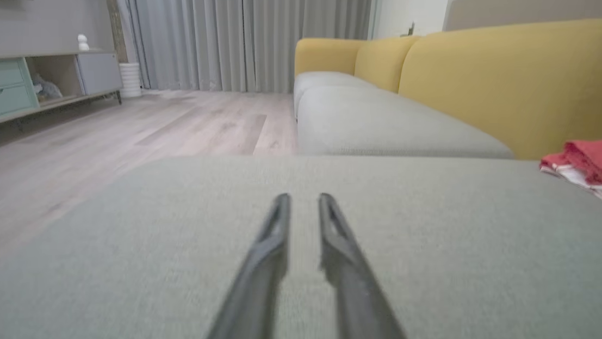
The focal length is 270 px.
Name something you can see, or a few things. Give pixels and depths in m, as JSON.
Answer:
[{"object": "low cabinet", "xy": [28, 78], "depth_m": 1.591}]

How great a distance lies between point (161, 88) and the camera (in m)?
3.53

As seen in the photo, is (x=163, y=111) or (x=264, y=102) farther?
(x=264, y=102)

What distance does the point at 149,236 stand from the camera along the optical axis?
261 mm

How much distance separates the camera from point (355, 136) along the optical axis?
706mm

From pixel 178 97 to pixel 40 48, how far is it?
122.4 centimetres

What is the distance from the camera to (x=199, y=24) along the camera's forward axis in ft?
10.75

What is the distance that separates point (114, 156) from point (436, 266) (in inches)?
65.24

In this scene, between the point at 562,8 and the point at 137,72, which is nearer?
the point at 562,8

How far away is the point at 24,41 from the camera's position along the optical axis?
1.85 metres

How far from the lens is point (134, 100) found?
2750 mm

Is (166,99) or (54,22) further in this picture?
(166,99)

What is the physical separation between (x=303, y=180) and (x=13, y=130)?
240.9cm

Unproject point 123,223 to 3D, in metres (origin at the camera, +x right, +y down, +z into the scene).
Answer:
(-0.192, 0.058, 0.283)

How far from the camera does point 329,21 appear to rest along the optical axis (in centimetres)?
331.8

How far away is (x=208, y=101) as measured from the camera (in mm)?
2883

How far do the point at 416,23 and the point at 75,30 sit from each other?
290.5cm

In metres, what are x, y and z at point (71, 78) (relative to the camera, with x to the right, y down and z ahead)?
(-1.788, -0.710, 2.048)
